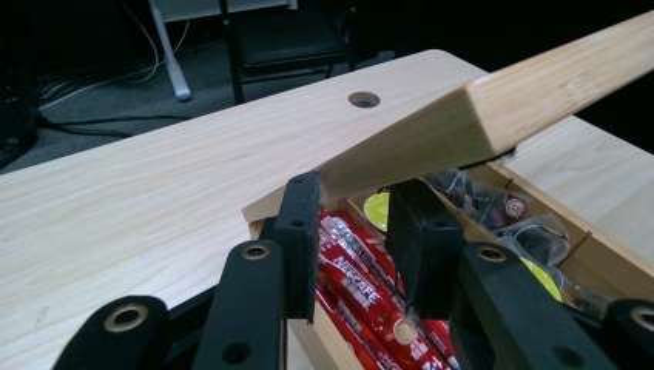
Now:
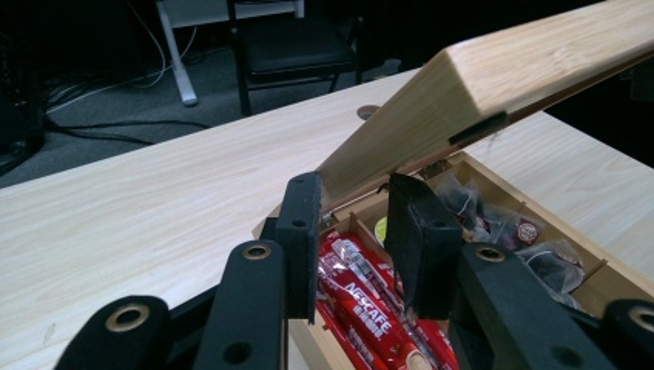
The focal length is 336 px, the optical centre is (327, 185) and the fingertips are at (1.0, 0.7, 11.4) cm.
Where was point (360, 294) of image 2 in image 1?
[348, 267]
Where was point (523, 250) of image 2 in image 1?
[511, 225]
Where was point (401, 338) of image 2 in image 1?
[389, 308]
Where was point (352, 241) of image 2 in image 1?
[341, 218]
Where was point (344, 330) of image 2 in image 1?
[333, 303]
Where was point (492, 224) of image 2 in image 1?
[481, 201]
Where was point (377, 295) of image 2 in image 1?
[365, 269]
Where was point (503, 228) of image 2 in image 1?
[491, 205]
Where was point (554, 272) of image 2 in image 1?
[540, 245]
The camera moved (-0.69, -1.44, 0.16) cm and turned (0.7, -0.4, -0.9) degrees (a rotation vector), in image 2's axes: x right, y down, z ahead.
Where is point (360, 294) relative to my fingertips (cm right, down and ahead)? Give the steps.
Same point in image 1: (348, 267)
Lens distortion: small
Without the rotation = (348, 267) rotated by (-0.7, 0.4, 0.9) degrees = (349, 272)
Shift in y = 272 - 294 = -22 px
Pixels from centre = 272 - 185 = 87 px
Depth = (focal length * move down - pixels from centre * move ahead) / shift = (336 * (-1.44) - 87 * 0.16) / (-22) = (-483.84 - 13.92) / (-22) = -497.76 / (-22) = 22.6 cm
Right of the camera = (x - centre x) * depth / focal length = (360 - 327) * 22.6 / 336 = 2.2 cm
Down from the camera = (y - centre y) * depth / focal length = (294 - 185) * 22.6 / 336 = 7.3 cm
From the fingertips = (right, down, depth) - fingertips = (2.2, 7.3, 22.6) - (1.0, 0.7, 11.4) = (1.2, 6.6, 11.2) cm
Between the fingers? no
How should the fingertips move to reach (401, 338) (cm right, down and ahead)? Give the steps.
Same point in image 1: (389, 308)
Lens distortion: small
Without the rotation = (389, 308) rotated by (-0.7, 0.4, 0.9) degrees = (390, 314)
Shift in y = 314 - 338 = -24 px
Pixels from centre = 314 - 185 = 129 px
Depth = (focal length * move down - pixels from centre * move ahead) / shift = (336 * (-1.44) - 129 * 0.16) / (-24) = (-483.84 - 20.64) / (-24) = -504.48 / (-24) = 21.0 cm
Right of the camera = (x - centre x) * depth / focal length = (401 - 327) * 21.0 / 336 = 4.6 cm
Down from the camera = (y - centre y) * depth / focal length = (338 - 185) * 21.0 / 336 = 9.6 cm
From the fingertips = (right, down, depth) - fingertips = (4.6, 9.6, 21.0) - (1.0, 0.7, 11.4) = (3.6, 8.9, 9.6) cm
Between the fingers? no
